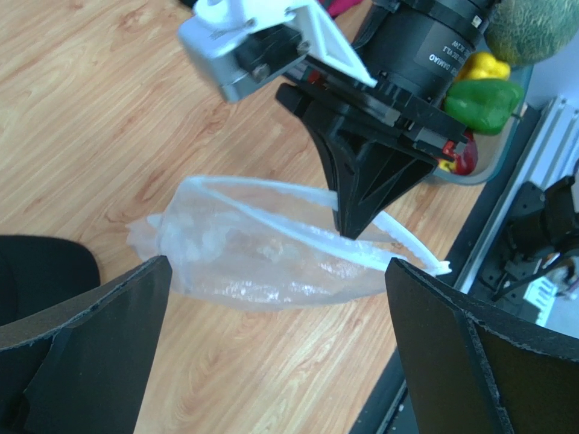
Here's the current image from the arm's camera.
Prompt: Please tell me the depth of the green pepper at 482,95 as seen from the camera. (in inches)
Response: About 20.0 inches.

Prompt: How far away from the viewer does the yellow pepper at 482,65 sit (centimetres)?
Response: About 56.8 centimetres.

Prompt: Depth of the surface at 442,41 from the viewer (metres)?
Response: About 0.189 metres.

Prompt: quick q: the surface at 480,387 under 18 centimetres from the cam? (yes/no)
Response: Yes.

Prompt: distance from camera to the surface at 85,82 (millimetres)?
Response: About 500 millimetres.

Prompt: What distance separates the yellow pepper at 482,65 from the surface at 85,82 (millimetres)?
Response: About 548 millimetres.

